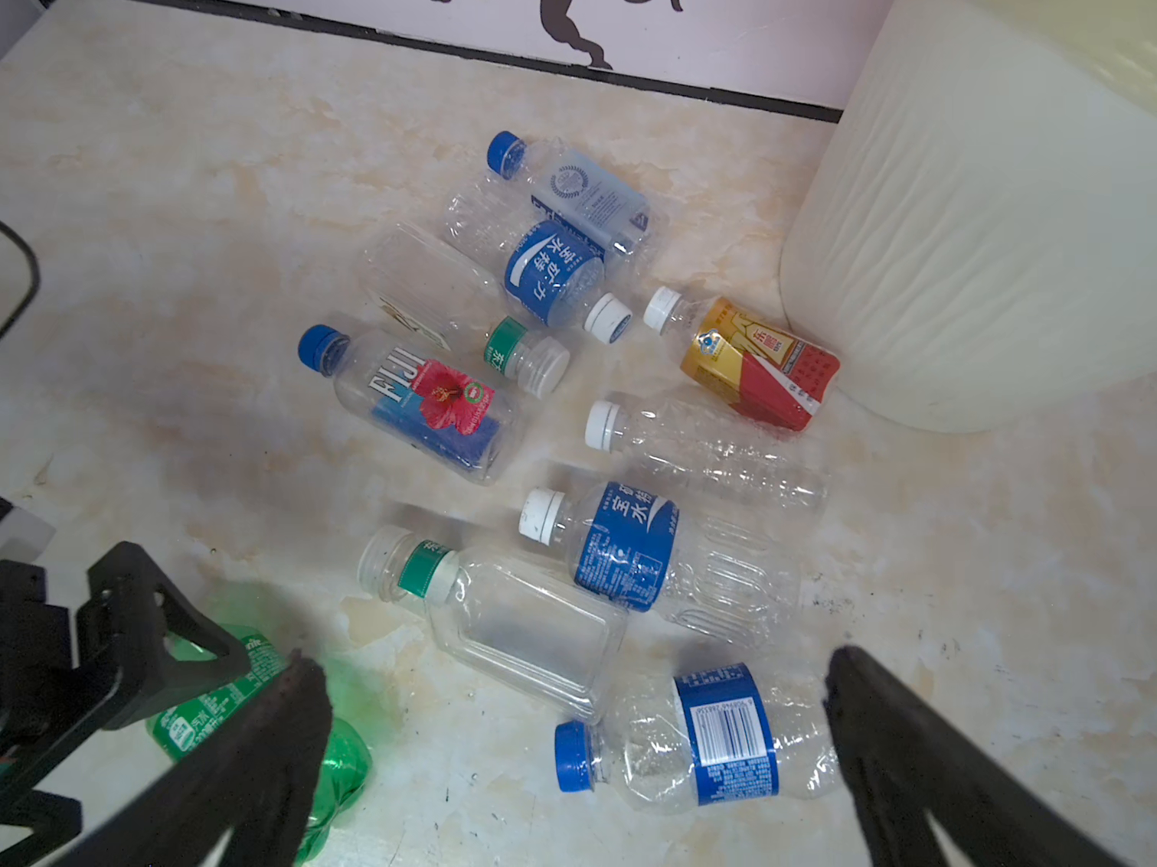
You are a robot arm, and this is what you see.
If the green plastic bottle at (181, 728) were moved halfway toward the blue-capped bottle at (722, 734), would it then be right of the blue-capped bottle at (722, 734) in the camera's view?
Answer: no
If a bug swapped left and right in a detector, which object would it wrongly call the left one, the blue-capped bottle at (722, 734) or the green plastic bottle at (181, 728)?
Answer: the blue-capped bottle
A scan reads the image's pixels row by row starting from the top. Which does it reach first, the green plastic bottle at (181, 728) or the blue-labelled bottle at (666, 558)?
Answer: the blue-labelled bottle
